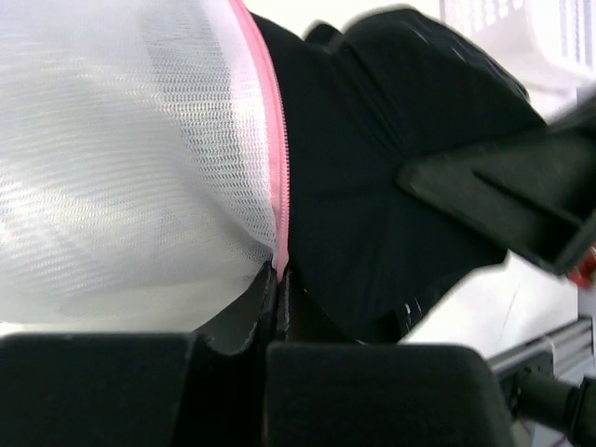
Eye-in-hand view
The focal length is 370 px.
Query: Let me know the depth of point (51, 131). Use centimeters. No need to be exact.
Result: 13
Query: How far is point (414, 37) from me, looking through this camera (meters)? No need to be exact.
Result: 0.16
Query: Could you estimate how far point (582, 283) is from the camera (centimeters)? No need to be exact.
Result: 15
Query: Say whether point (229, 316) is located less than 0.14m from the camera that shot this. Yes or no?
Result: yes
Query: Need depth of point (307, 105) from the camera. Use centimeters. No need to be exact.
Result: 16
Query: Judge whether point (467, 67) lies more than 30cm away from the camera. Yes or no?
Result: no
